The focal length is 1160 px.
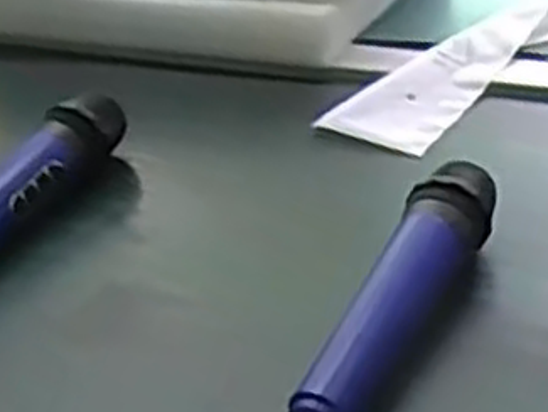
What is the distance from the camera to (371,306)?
0.577 metres

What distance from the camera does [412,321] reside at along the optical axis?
1.920 ft

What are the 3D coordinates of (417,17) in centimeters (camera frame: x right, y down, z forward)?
(13.5, -17.7, 108.8)

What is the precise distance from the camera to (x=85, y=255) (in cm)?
74.4

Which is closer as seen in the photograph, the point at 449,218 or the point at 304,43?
the point at 449,218

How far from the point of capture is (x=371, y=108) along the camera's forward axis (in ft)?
2.642

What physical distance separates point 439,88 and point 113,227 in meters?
0.247

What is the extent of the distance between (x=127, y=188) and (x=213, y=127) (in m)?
0.087

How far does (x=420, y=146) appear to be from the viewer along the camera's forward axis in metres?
0.785

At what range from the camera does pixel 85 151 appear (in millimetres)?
759

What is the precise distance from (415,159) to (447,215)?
157 millimetres

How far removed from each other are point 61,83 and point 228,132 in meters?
0.254

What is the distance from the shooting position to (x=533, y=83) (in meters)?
0.810

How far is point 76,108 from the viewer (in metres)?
0.756

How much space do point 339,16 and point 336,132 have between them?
4.26 inches

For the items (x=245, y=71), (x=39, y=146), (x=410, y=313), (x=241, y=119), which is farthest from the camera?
(x=245, y=71)

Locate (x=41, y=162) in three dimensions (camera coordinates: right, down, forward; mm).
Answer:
(-144, -27, 739)

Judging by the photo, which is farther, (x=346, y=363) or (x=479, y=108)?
(x=479, y=108)

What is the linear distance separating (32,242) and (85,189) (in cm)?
5.2

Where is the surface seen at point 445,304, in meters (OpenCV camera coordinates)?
(0.091, 0.052, 0.606)

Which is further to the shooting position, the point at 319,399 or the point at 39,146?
the point at 39,146

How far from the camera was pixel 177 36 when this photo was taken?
94.1 centimetres

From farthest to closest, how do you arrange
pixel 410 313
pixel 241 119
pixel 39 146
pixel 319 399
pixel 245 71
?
1. pixel 245 71
2. pixel 241 119
3. pixel 39 146
4. pixel 410 313
5. pixel 319 399
